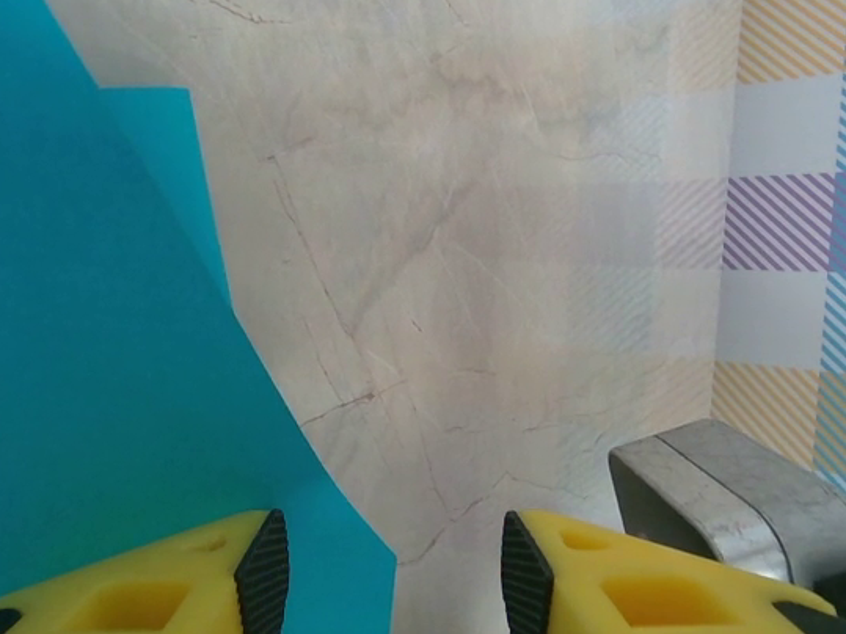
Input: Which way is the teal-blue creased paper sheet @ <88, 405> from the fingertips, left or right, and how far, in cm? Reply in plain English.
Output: To line the gripper up with the teal-blue creased paper sheet @ <88, 405>, it needs to move 4.1 centimetres left.
